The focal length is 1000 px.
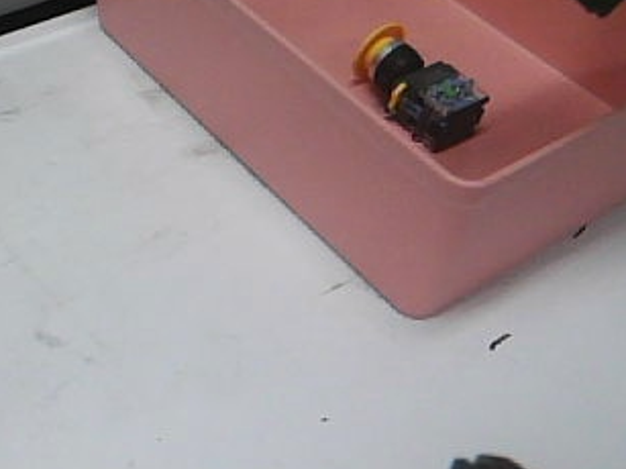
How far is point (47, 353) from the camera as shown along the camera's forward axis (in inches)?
17.79

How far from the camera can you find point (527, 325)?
0.507 metres

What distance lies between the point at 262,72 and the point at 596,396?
8.65 inches

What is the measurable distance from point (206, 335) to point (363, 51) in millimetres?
211

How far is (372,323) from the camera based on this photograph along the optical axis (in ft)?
1.617

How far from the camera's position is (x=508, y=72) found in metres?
0.647

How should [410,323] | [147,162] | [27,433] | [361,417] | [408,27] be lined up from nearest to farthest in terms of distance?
[27,433] < [361,417] < [410,323] < [147,162] < [408,27]

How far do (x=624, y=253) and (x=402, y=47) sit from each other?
0.167 m

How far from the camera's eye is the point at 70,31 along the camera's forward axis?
0.618m

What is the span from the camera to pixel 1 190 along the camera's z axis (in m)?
0.517

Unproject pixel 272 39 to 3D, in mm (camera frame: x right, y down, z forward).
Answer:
(-19, -91, 474)

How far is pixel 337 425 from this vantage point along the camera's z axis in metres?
0.450

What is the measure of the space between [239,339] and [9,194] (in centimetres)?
15.1

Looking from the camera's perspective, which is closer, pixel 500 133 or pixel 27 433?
pixel 27 433

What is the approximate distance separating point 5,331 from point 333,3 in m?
0.333

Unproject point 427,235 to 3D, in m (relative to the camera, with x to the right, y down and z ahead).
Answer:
(0.050, 0.001, 0.452)

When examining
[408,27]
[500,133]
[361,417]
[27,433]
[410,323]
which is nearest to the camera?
[27,433]

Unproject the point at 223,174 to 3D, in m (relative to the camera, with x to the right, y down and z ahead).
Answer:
(-0.049, -0.033, 0.550)

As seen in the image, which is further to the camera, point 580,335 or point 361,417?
point 580,335

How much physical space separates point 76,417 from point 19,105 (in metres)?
0.215

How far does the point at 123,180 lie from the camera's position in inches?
21.08

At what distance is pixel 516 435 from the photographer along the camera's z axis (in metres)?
0.461

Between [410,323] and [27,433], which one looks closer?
[27,433]
